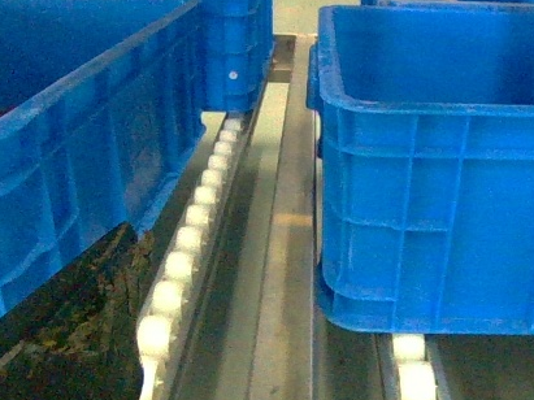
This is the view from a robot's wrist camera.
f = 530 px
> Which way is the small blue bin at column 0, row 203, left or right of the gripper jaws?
left
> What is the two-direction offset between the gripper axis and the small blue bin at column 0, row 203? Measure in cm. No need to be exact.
left 16 cm / down 8 cm
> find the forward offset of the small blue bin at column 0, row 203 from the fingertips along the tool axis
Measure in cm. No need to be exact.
12 cm
